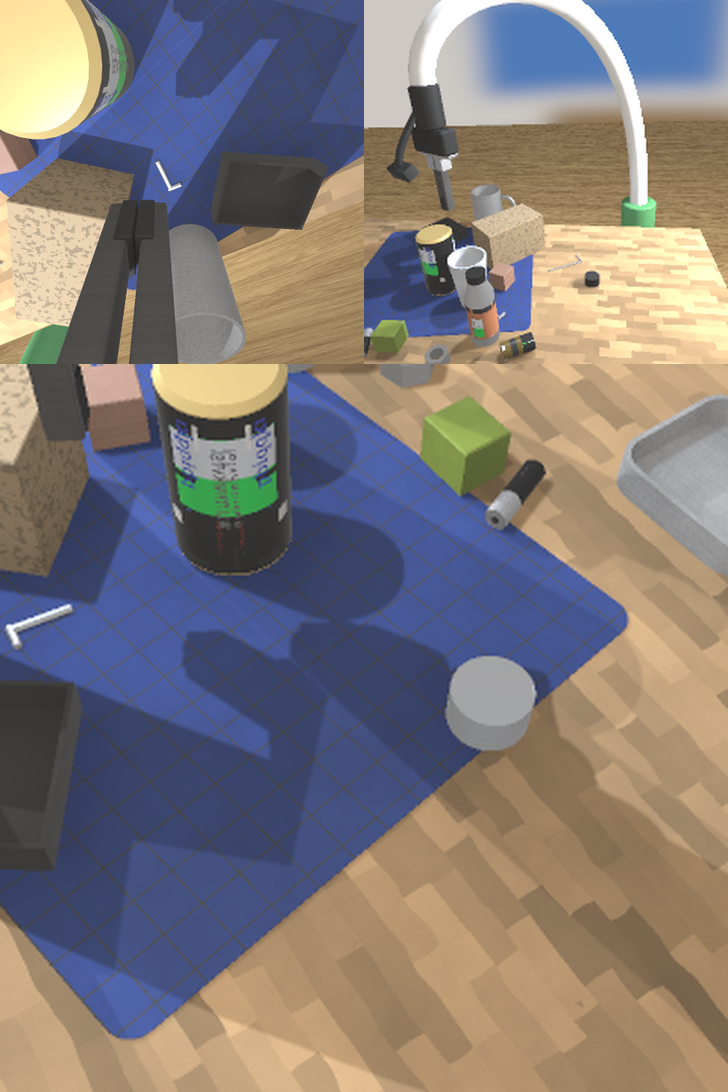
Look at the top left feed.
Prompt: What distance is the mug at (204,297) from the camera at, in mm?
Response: 185mm

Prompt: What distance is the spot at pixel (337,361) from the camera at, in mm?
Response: 1822mm

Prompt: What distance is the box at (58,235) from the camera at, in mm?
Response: 163mm

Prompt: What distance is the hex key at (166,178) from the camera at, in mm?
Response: 239mm

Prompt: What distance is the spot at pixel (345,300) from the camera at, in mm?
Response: 1511mm

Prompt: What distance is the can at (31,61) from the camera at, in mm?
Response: 82mm

